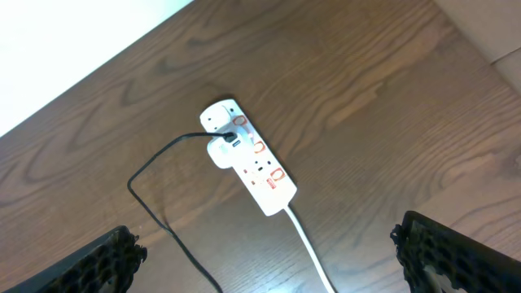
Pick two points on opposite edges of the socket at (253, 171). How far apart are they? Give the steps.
Physical span ~ 20.9 cm
Endpoints: (208, 107), (280, 209)
Span in the image = sqrt((280 - 208)**2 + (209 - 107)**2) = 125 px
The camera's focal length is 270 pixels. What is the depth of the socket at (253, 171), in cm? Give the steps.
Distance = focal length * physical span / span in the image = 270 * 20.9 / 125 = 45.1 cm
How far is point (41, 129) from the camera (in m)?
0.517
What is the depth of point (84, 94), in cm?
51.7
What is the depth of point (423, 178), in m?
0.430
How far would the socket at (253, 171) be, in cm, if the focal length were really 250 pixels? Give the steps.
Distance = focal length * physical span / span in the image = 250 * 20.9 / 125 = 41.8 cm
